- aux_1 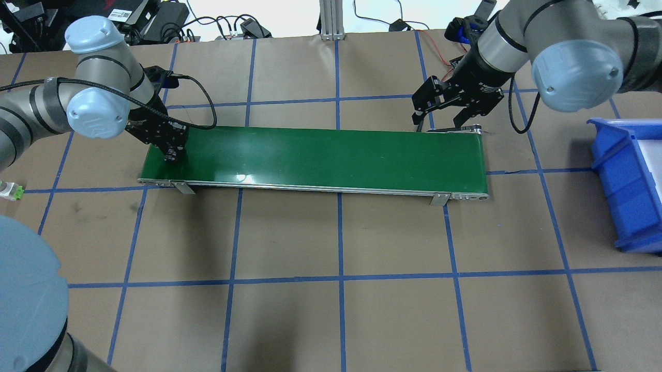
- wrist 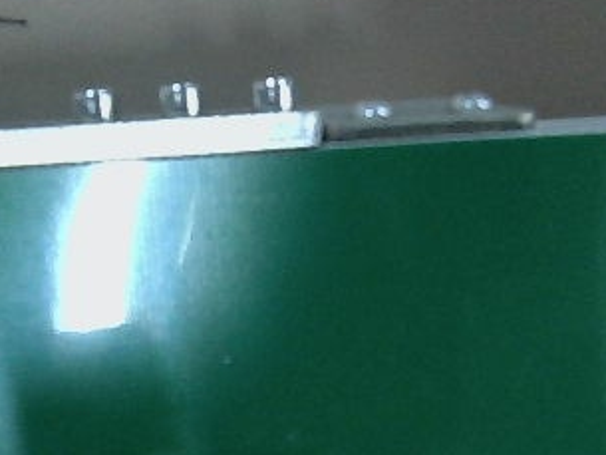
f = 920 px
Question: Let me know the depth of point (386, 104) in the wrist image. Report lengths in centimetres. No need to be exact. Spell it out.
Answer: Twenty centimetres

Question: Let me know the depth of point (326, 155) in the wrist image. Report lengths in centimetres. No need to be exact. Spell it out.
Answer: Fourteen centimetres

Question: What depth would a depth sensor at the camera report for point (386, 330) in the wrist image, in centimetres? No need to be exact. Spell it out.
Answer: Fifteen centimetres

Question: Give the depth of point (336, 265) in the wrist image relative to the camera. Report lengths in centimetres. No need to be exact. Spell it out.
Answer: Fifteen centimetres

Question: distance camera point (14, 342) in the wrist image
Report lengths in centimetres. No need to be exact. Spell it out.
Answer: Fifteen centimetres

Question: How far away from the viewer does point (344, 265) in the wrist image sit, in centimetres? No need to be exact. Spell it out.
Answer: Fifteen centimetres

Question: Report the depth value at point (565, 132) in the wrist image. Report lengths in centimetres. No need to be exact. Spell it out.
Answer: Fifteen centimetres

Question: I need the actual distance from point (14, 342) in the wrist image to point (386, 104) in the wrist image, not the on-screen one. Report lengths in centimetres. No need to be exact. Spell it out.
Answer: Ten centimetres

